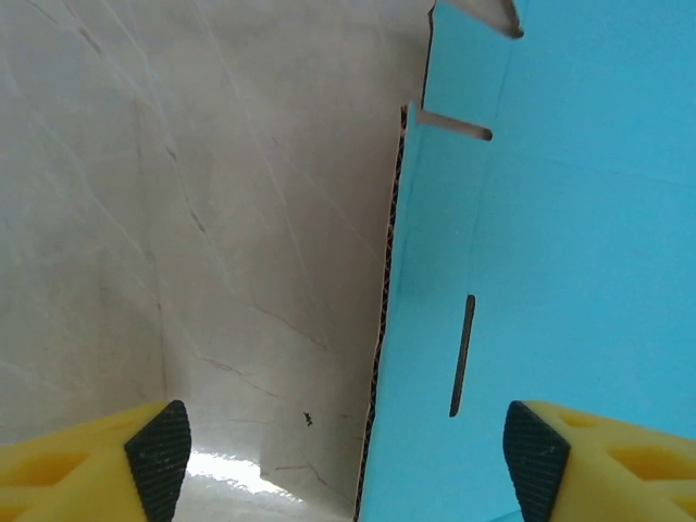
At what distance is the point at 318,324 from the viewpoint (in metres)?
0.112

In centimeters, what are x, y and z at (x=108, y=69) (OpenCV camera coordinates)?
(-4.5, -3.7, 8.1)

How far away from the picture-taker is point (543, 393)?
157 millimetres

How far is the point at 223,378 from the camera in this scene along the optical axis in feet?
0.343

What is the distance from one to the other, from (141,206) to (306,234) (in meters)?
0.037

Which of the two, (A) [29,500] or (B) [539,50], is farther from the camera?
(B) [539,50]

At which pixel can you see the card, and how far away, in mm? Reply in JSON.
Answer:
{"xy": [566, 273], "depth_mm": 148}

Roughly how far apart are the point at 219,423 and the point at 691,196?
193 mm

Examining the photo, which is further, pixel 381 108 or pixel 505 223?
pixel 505 223

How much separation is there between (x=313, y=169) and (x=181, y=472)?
0.240ft

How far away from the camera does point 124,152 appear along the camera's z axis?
8.5cm

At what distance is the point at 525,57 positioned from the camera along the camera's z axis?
0.120 meters

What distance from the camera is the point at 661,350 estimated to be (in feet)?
0.610

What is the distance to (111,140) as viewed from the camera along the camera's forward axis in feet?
0.274

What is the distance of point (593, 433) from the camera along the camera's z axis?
7.1 centimetres

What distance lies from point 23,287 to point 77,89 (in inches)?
1.56

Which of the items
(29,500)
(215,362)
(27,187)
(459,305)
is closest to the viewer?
(29,500)

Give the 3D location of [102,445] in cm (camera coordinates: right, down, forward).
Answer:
(-3.9, 3.0, 6.9)
